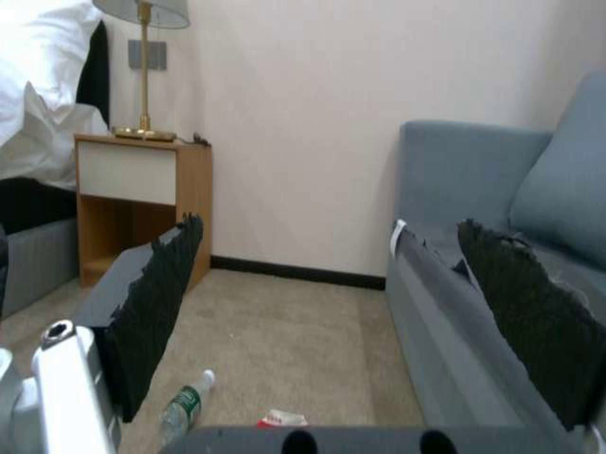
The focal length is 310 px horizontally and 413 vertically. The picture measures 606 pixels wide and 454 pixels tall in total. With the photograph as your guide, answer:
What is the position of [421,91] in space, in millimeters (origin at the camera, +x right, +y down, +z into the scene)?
(506, -428, 1305)

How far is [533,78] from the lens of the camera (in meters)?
1.249

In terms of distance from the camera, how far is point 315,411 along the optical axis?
0.755 metres

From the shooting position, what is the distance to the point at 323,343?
3.324 feet

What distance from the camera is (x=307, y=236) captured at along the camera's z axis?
1429 mm

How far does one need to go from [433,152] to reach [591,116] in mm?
448

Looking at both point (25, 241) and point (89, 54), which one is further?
point (89, 54)

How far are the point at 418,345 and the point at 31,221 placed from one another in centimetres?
127.2

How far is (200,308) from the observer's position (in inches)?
44.43

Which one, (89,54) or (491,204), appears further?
(89,54)

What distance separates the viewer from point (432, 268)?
703mm

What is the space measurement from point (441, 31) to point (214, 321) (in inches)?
48.64

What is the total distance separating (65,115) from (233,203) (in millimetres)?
673

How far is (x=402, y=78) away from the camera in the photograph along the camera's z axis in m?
1.305

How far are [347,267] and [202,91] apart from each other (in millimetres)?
893

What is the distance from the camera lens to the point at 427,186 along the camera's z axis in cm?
118.4

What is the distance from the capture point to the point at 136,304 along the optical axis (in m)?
0.074

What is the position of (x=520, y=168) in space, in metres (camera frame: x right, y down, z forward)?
(0.803, -0.158, 1.131)

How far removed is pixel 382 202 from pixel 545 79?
74.2 cm

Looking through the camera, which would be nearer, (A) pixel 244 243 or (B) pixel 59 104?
(B) pixel 59 104

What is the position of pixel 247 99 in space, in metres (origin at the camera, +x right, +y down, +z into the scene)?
(-0.249, -0.426, 1.380)
